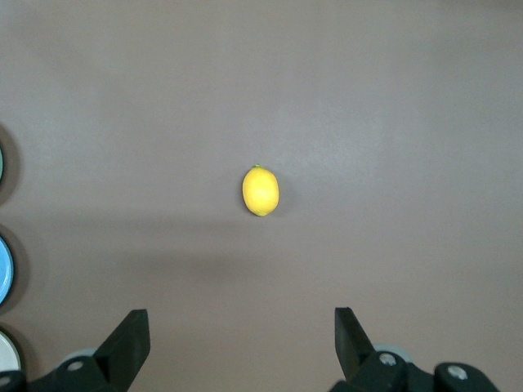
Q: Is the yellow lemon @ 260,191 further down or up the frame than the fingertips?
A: up
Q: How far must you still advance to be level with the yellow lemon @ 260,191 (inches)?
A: approx. 15 inches
